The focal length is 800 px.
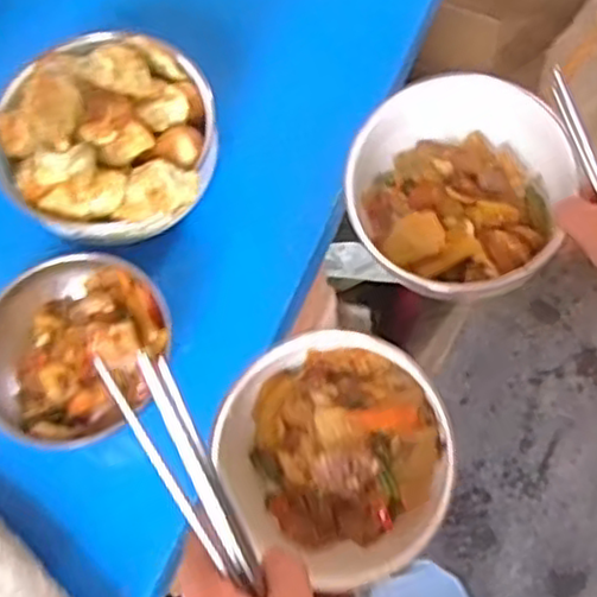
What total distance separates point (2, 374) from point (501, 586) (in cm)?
91.2

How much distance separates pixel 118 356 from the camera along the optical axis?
0.605 meters

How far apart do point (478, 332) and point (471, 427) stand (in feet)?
0.528

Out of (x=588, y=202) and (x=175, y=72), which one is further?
(x=175, y=72)

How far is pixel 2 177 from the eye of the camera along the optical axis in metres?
0.651

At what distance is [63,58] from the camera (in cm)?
66.9

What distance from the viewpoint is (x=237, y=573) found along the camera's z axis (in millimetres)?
441

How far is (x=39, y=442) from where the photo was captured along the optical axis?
0.601 meters

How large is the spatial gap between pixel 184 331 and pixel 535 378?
0.817 m

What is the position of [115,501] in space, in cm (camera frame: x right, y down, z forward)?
(-13.2, 14.8, 61.6)

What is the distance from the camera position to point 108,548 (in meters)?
0.616

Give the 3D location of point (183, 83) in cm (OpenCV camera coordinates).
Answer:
(-9.2, -17.5, 65.5)

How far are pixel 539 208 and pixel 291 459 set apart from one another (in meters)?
0.252

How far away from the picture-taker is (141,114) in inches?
24.84

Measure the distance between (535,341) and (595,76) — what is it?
532 millimetres

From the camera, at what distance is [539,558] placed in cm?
126.3

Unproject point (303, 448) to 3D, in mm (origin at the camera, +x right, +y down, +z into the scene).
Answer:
(4, 91, 502)

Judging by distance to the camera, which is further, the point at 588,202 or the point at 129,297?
the point at 129,297

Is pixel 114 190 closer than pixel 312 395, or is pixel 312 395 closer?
pixel 312 395

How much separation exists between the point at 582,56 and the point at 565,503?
2.643 ft

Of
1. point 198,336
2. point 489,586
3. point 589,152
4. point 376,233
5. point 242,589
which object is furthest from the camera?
point 489,586

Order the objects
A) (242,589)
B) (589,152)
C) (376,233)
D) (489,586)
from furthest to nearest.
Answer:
(489,586), (376,233), (589,152), (242,589)

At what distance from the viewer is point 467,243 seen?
559 mm
